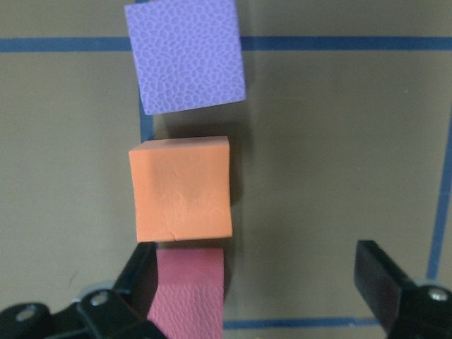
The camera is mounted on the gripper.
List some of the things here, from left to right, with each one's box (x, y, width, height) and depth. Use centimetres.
purple textured cube: [125, 0, 121, 115]; 17.9 cm
orange cube: [129, 136, 103, 106]; 20.6 cm
pink textured cube: [148, 249, 76, 90]; 22.2 cm

